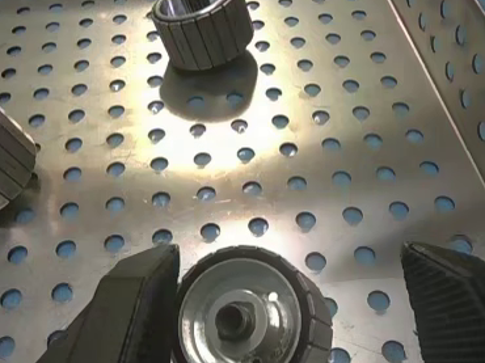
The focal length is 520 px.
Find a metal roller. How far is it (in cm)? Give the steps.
Pixel: (202, 17)
Edges: (161, 38), (245, 4)
Apparent size = √((245 - 161)² + (38 - 4)²) = 91 px
Actual size ≈ 3.3 cm
Distance from the camera = focal length × actual size / apparent size = 520 × 3.3 / 91 = 18.9 cm
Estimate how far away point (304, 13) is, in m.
0.217
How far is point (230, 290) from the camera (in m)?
0.118
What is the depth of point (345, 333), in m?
0.135
